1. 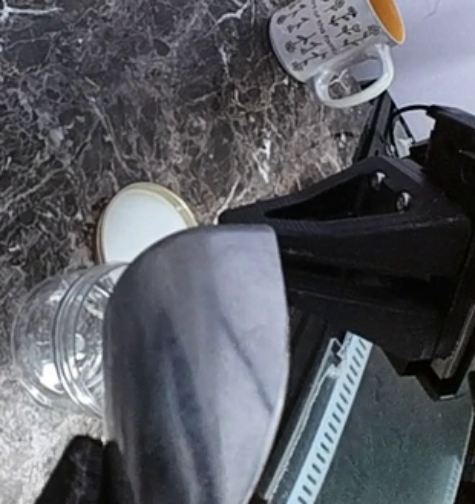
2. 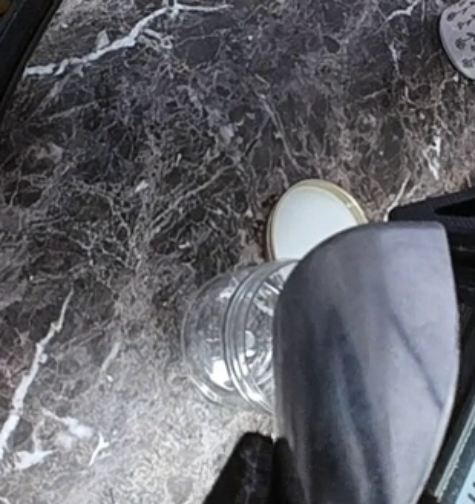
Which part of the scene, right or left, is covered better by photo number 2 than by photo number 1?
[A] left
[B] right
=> A
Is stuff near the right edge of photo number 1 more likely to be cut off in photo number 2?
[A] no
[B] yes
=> B
